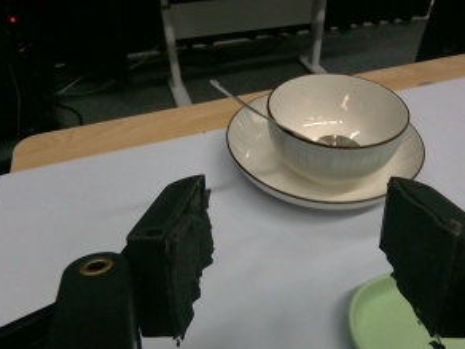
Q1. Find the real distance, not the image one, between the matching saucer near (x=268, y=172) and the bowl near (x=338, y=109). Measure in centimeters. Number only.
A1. 9.0

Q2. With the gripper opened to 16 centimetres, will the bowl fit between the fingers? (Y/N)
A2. Y.

